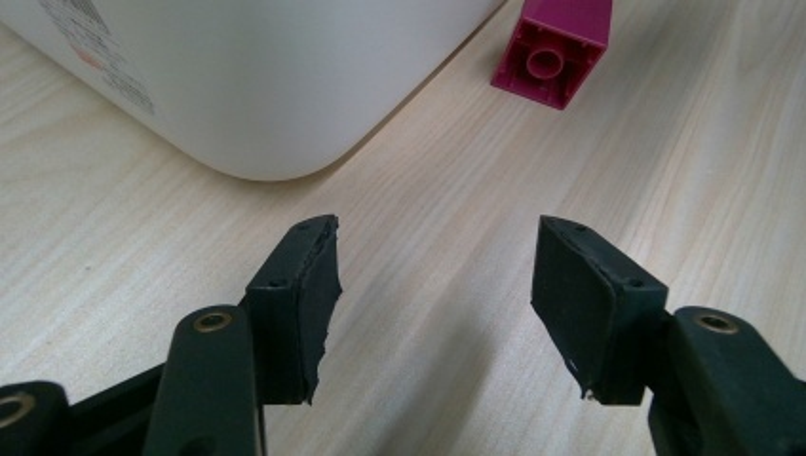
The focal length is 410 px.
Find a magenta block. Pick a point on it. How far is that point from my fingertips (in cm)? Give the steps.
Where the fingertips would meet: pixel (437, 255), depth ≈ 11.4 cm
Magenta block: pixel (557, 42), depth ≈ 14.6 cm
Ahead = object depth - fingertip depth = 14.6 - 11.4 = 3.2 cm
Right of the fingertips ≈ 4.6 cm
Down from the fingertips ≈ -7.4 cm
Distance = sqrt(ahead^2 + right^2 + down^2) = sqrt(3.2^2 + 4.6^2 + (-7.4)^2) = 9.3 cm
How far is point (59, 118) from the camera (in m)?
0.134
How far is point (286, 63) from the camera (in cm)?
8.5
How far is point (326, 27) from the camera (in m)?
0.083
